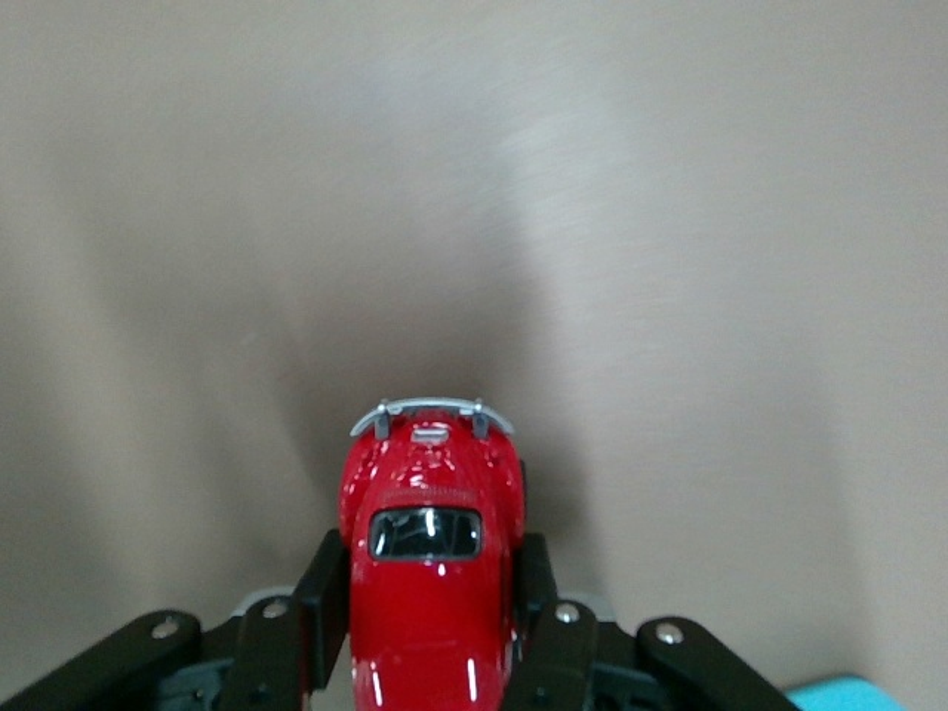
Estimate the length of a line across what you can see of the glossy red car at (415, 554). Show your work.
Physical size ~ 3.6 cm
Endpoints: (351, 554), (511, 554)
Size in pixels = 511 - 351 = 160 px
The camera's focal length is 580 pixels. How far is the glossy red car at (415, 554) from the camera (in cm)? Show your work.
Depth = focal length * physical size / size in pixels = 580 * 3.6 / 160 = 13.1 cm
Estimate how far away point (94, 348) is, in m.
0.16
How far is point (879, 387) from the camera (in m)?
0.17
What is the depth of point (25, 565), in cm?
17.4
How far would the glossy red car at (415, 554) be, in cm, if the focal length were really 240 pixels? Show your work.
Depth = focal length * physical size / size in pixels = 240 * 3.6 / 160 = 5.4 cm
